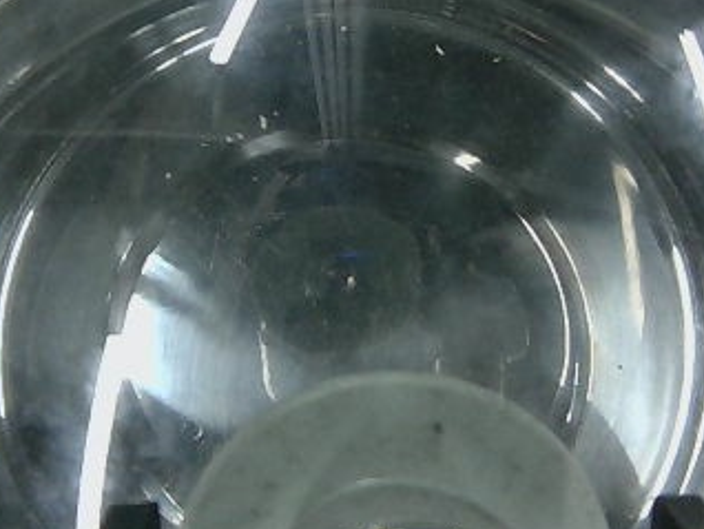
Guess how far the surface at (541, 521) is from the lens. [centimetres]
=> About 15.8 centimetres.
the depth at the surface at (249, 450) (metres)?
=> About 0.158 metres.
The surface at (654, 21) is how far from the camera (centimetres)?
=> About 19.3 centimetres.
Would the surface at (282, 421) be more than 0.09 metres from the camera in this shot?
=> Yes.
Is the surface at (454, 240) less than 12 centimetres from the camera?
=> No.
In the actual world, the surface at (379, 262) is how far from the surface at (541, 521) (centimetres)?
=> About 11.9 centimetres.
